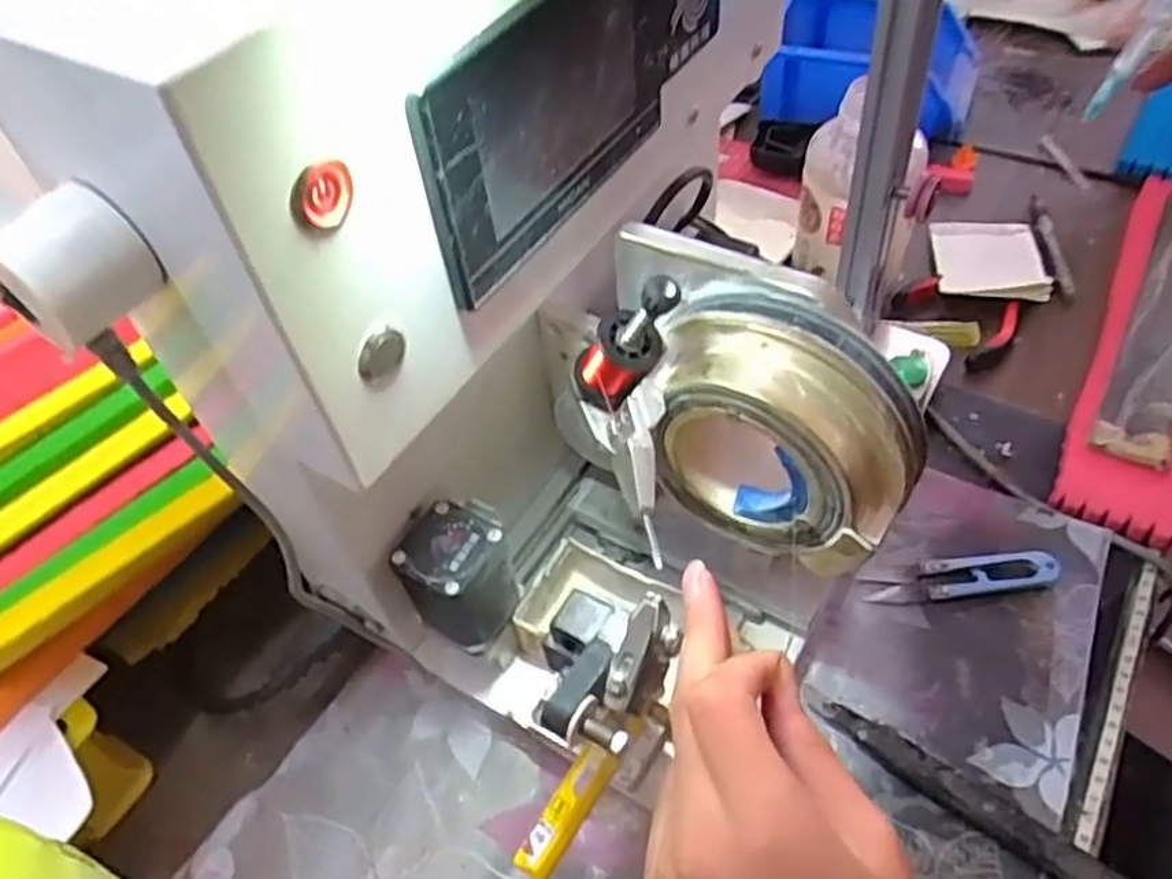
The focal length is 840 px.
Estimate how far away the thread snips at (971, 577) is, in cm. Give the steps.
Edges: (861, 583), (1056, 559)
True size ≈ 10.9 cm
Size in pixels = √((1056 − 861)² + (583 − 559)²) = 196 px
Distance = focal length × true size ÷ size in pixels = 840 × 10.9 ÷ 196 = 46.7 cm
